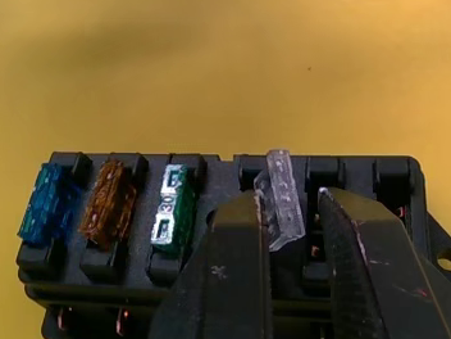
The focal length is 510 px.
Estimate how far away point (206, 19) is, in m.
0.19
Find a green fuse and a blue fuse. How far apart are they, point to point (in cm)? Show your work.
Green fuse: pixel (176, 208), depth: about 11.3 cm
Blue fuse: pixel (48, 215), depth: about 11.7 cm
Gap in the image plane: about 3.0 cm
Depth gap = 11.7 - 11.3 = 0.4 cm
Total distance = sqrt(gap in the image plane^2 + depth gap^2) = sqrt(3.0^2 + 0.4^2) = 3.0 cm
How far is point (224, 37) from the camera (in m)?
0.18
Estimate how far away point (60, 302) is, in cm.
12.3
